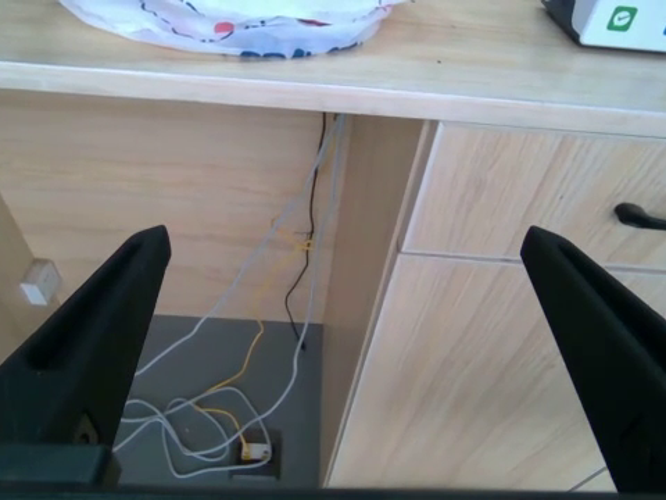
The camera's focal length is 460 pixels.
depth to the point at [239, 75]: 0.30m
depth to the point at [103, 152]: 0.92m
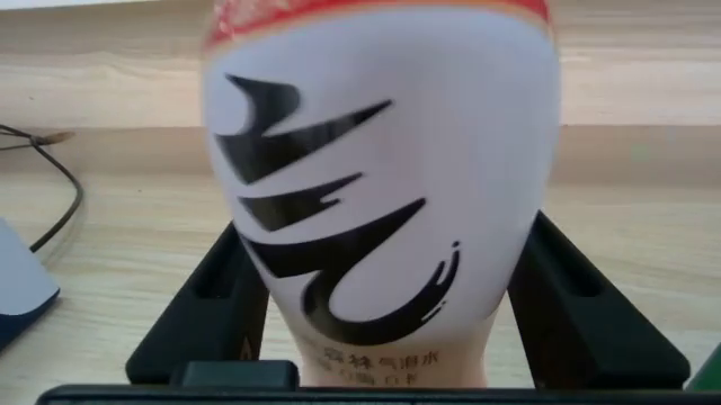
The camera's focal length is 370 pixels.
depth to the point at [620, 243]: 0.26m
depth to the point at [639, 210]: 0.29m
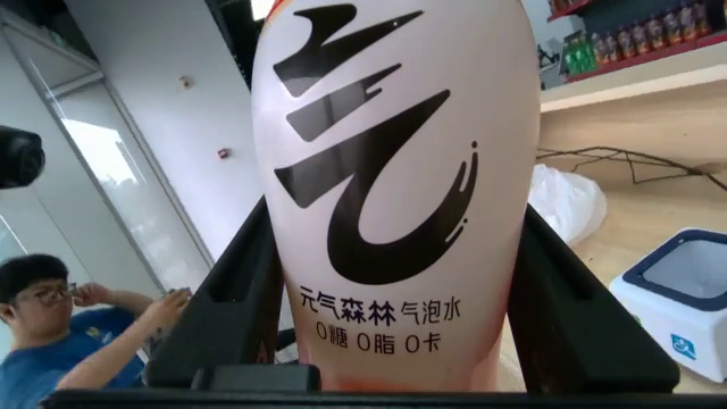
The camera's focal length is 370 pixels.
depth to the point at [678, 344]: 0.31m
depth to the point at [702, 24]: 1.72m
